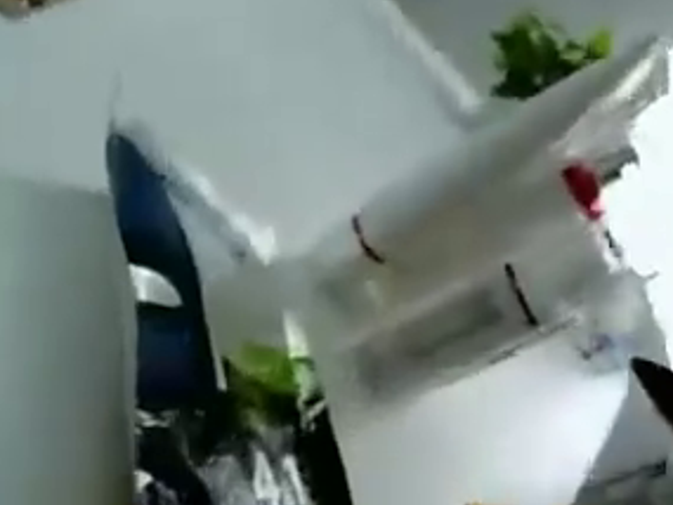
Depth reading at point (x=364, y=494), in mm? No need to be exact.

184 mm, roughly.

I'm trying to tell which is farther from the camera, point (x=345, y=251) or point (x=530, y=46).

The more distant is point (x=530, y=46).

Compute the depth of point (x=114, y=416) in camera coordinates. Give it in mm. No need to be exact.

That's 121 mm.

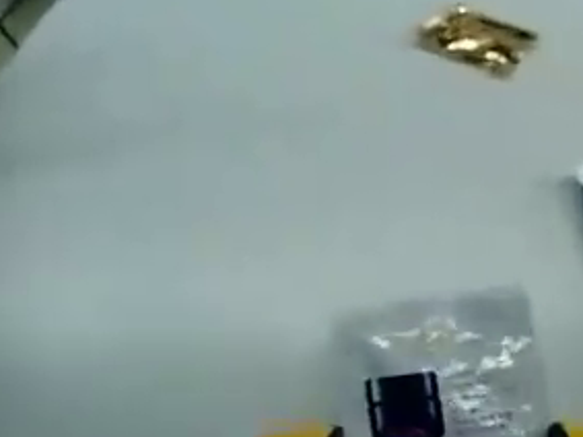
Depth reading at point (x=503, y=165), in mm? No need to be exact.

182 mm, roughly.

I'm trying to tell which is farther from the camera, point (x=211, y=5) or point (x=143, y=341).

The more distant is point (x=211, y=5).

Compute the depth of point (x=538, y=192) in camera coordinates. Give it in mm. No need to be exact.

That's 170 mm.

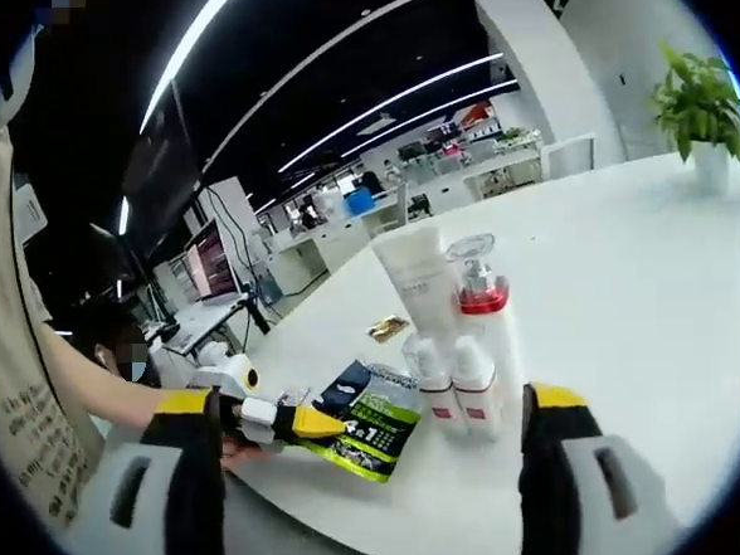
Depth reading at the tall pump bottle at (x=482, y=307), in mm? No need to be exact.

181 mm, roughly.

I'm trying to tell which is farther from the camera, the small gold wrapper at (x=388, y=327) or the white tube at (x=412, y=269).

The more distant is the small gold wrapper.

Compute the depth of point (x=319, y=228) in camera coordinates. Give it in mm. No need to be exact.

That's 3335 mm.

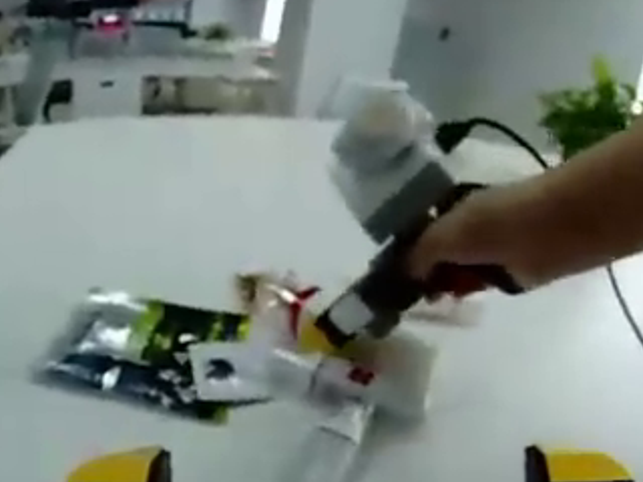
Depth reading at point (x=571, y=41), in mm? No need to be exact.

2184 mm, roughly.

I'm trying to tell which is farther from the camera, the potted plant at (x=595, y=109) or point (x=364, y=221).

The more distant is the potted plant at (x=595, y=109).

Compute the depth of the round white table at (x=53, y=207) in camera coordinates. Give it in mm. No need to be exact.

That's 506 mm.

